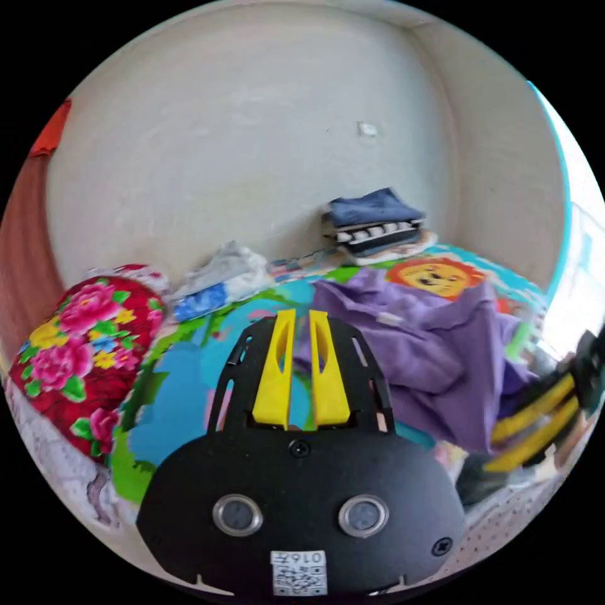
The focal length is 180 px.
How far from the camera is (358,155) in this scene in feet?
2.998

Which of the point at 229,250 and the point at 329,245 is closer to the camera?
the point at 229,250

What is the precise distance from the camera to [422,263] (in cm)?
75.4

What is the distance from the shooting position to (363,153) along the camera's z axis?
2.989 feet

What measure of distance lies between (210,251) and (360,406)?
1.159m

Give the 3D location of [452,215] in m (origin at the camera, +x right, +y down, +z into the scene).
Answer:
(1.581, -1.009, 1.380)

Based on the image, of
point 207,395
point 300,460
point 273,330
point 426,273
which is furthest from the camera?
point 426,273

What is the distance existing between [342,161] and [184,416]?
1.456 metres

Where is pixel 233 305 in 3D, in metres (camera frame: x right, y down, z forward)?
(-0.319, -0.011, 0.742)

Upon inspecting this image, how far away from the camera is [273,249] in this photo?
43.00 inches

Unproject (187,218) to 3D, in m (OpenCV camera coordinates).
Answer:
(-0.700, -0.530, 0.832)

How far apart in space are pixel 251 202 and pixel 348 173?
66.2cm

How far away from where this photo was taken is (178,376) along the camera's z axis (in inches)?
17.01

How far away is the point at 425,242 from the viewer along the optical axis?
83.9 centimetres

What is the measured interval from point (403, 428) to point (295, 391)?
0.742ft

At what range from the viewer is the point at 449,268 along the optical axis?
0.655 metres

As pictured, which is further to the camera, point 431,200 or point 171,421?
point 431,200

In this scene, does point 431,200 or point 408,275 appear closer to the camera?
point 408,275

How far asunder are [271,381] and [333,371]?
0.028 m

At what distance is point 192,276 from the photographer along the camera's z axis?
81.4 cm

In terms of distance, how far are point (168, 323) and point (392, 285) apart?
3.260 feet

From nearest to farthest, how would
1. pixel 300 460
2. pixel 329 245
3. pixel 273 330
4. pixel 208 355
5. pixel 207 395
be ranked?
pixel 300 460 → pixel 273 330 → pixel 207 395 → pixel 208 355 → pixel 329 245

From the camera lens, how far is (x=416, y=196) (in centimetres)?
117.6
